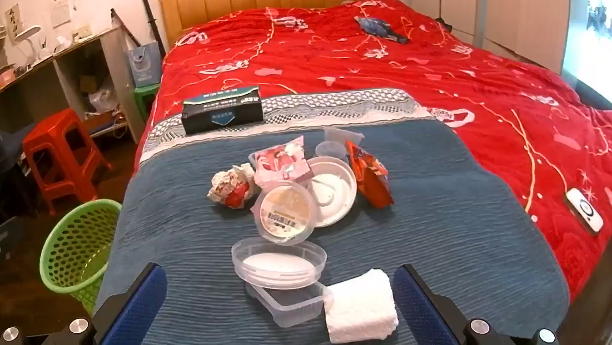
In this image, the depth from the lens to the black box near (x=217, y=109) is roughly 56 cm.
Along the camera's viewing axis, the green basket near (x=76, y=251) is 60 cm out.
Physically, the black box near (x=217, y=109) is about 17 cm in length.
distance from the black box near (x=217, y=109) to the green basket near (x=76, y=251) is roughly 54 cm
